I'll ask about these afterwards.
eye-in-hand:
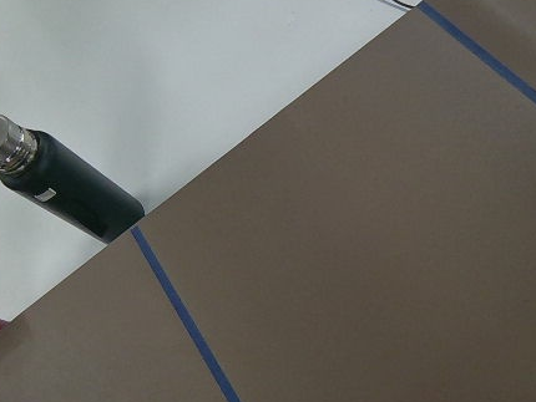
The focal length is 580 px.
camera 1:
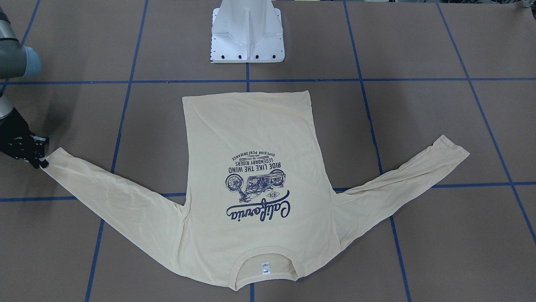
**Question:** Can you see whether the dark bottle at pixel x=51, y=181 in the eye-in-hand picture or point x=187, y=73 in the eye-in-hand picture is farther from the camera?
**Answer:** Point x=187, y=73 in the eye-in-hand picture

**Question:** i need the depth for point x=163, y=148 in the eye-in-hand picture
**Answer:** About 82.2 cm

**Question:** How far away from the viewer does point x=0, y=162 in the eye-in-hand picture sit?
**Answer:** About 60.0 cm

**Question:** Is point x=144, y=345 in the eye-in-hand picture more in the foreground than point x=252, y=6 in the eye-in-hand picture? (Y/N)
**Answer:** Y

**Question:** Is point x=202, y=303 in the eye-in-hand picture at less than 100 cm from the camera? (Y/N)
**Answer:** Y

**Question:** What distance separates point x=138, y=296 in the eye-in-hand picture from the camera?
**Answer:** About 61.3 cm

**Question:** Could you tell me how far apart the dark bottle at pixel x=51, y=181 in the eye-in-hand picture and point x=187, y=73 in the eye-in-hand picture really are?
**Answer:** About 30.5 cm

